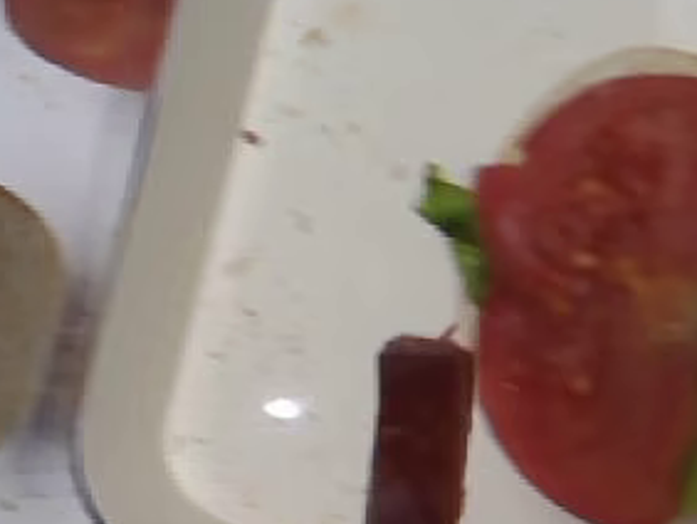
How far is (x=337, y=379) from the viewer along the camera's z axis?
294 mm

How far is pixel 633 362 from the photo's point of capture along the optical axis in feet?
0.73

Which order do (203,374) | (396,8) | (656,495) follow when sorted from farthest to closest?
(203,374) → (396,8) → (656,495)

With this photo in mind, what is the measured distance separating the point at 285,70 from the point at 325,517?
11.2cm

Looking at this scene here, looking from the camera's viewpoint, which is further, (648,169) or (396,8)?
(396,8)

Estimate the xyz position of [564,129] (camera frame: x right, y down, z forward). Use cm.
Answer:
(4.2, -2.6, 23.3)

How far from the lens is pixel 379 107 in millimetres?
292

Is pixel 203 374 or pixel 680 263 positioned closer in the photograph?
pixel 680 263

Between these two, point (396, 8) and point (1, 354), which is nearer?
point (396, 8)

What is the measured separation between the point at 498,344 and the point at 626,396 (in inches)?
1.14

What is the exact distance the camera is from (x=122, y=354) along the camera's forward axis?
309 mm

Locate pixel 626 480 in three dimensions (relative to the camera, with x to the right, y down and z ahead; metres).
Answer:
(0.052, 0.041, 0.222)

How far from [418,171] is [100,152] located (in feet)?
0.34

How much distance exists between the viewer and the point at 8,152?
36.1cm

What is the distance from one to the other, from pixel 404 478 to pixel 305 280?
0.20m

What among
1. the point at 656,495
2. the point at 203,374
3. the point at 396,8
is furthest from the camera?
the point at 203,374

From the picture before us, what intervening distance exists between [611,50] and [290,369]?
11.0 centimetres

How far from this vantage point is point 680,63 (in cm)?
23.8

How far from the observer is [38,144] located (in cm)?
35.5

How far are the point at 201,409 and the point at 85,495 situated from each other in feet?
0.12

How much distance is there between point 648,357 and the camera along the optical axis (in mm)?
220

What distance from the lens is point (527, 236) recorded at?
23.4cm

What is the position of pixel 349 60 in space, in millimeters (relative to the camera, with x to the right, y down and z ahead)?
(0, -49, 297)
